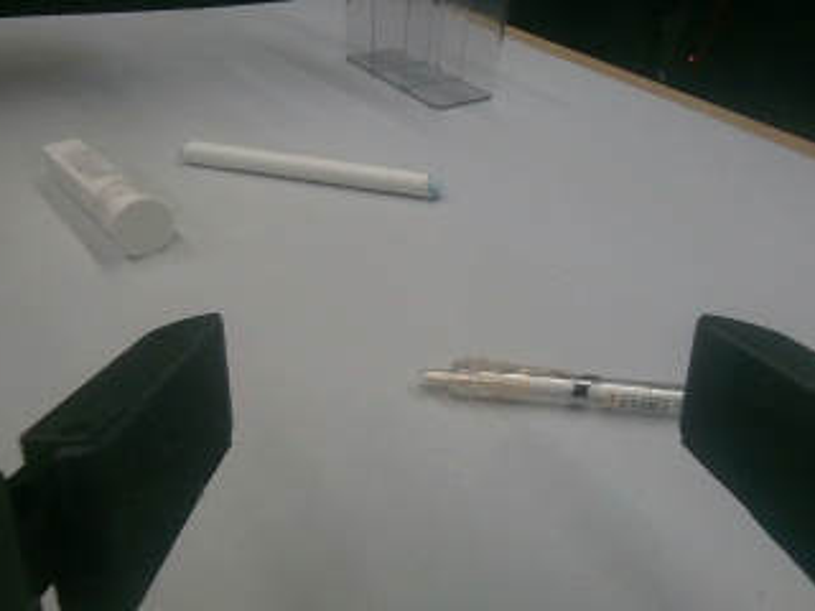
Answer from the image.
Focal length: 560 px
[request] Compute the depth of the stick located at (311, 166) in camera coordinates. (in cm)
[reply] Roughly 30.0 cm.
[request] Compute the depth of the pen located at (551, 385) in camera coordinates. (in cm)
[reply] Roughly 19.8 cm.
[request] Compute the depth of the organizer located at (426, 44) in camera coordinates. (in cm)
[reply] Roughly 39.9 cm.
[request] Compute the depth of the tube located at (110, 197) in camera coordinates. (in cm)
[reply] Roughly 23.5 cm.
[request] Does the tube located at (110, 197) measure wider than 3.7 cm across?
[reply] No.
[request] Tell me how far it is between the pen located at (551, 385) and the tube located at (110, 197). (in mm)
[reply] About 196 mm apart.
